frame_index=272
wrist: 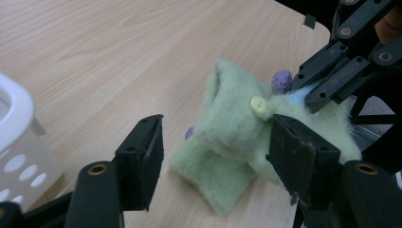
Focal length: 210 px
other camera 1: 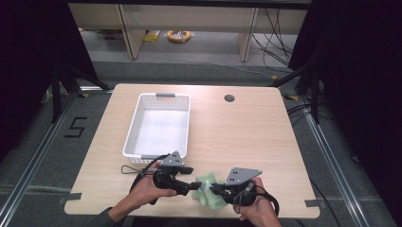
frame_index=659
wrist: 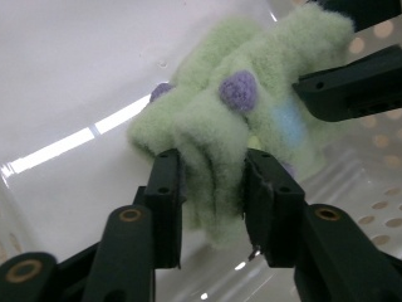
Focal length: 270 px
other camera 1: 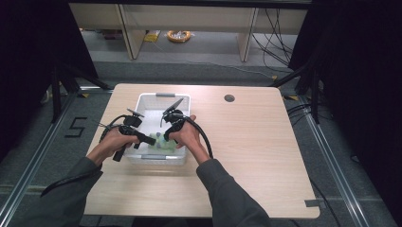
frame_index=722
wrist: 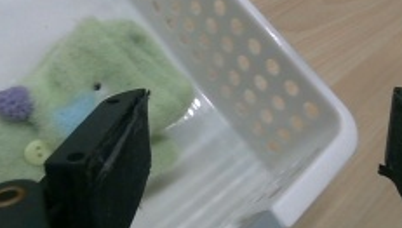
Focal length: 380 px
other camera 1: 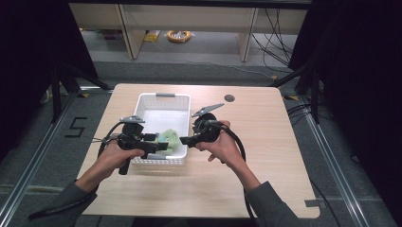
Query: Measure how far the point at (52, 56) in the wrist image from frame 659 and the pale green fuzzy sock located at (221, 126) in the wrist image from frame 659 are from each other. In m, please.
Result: roughly 0.101m
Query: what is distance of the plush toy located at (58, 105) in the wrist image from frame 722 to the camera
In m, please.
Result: It's about 0.181m away.
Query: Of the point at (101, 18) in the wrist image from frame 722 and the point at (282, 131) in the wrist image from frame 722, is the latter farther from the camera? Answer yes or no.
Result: no
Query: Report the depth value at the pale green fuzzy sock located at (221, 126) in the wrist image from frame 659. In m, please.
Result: Depth: 0.089m.
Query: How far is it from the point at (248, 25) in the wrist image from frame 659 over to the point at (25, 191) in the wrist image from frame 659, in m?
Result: Somewhere around 0.121m.
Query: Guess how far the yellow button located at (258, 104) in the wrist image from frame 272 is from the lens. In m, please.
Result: Maybe 0.121m.
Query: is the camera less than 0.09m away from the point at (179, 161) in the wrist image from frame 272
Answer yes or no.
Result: no
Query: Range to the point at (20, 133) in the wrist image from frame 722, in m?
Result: Maybe 0.176m.
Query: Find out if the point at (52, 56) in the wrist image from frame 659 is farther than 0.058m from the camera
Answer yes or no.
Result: yes
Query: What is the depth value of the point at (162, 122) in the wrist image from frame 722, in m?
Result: Around 0.200m.
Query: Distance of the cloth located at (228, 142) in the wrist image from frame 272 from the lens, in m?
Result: Depth: 0.119m.
